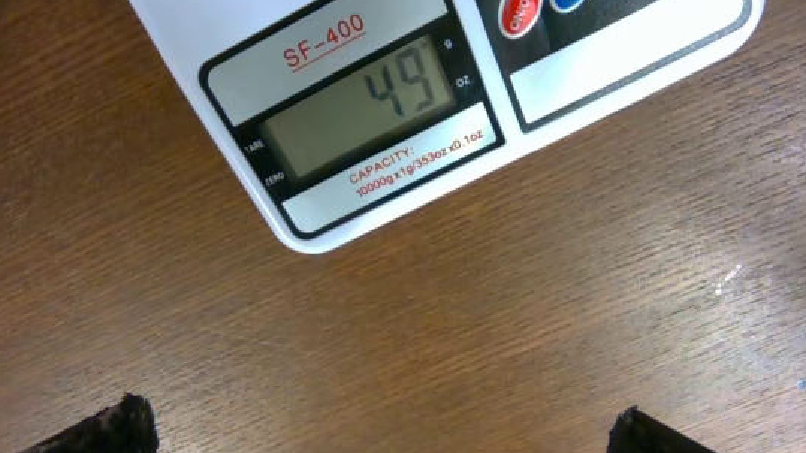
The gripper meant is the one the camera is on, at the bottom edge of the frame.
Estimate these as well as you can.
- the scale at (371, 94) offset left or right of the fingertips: Left 0.2 inches
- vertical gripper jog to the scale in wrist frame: Up 2.2 inches
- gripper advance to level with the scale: 2.7 inches
